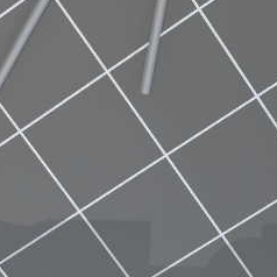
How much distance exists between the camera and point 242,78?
25.0 cm

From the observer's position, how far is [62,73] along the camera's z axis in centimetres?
24.1

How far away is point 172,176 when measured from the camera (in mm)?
257

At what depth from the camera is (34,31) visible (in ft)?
0.774

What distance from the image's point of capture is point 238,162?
259 mm

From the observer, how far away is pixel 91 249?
0.856 ft

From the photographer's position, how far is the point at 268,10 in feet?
0.804
